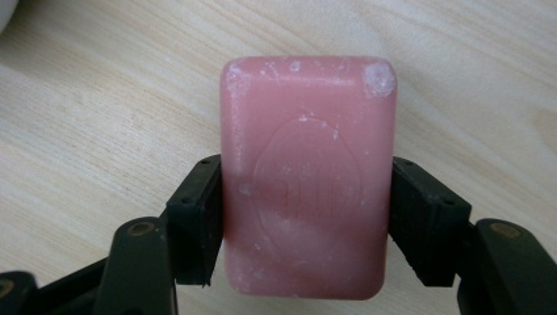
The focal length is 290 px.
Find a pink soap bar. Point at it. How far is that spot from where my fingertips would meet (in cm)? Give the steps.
Where the fingertips would meet: pixel (300, 179), depth ≈ 11.2 cm
Pink soap bar: pixel (308, 105), depth ≈ 7.8 cm
Forward = object depth − fingertip depth = 7.8 − 11.2 = -3.4 cm
Right of the fingertips ≈ -0.1 cm
Down from the fingertips ≈ -2.3 cm
Distance = √(forward² + right² + down²) = √((-3.4)² + (-0.1)² + (-2.3)²) = 4.1 cm
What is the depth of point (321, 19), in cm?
11.6
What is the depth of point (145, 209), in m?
0.134
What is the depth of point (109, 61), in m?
0.125
